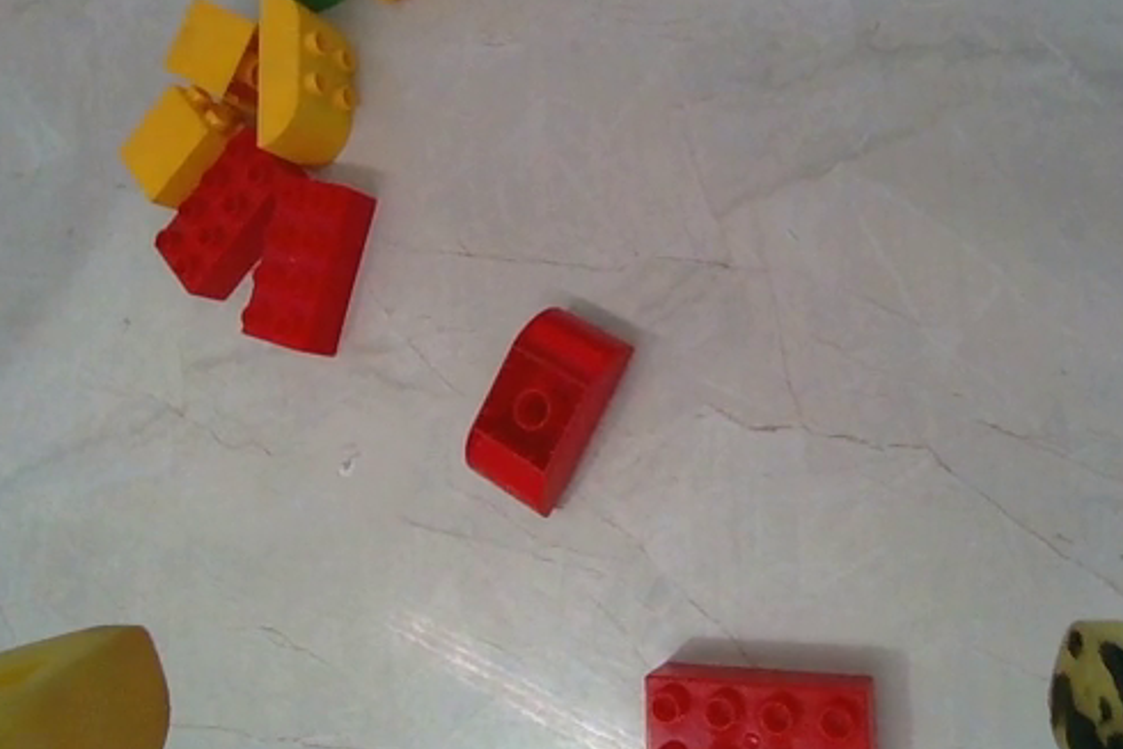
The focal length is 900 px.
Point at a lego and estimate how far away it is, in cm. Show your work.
Position in the image: (759, 736)
Edge pixels: (644, 729), (875, 745)
Apparent span = √((875 − 644)² + (745 − 729)²) = 232 px
Real span ≈ 6.5 cm
Depth = focal length × real span ÷ apparent span = 900 × 6.5 ÷ 232 = 25.2 cm
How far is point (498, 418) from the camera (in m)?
0.29
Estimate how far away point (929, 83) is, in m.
0.27
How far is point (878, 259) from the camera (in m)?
0.27
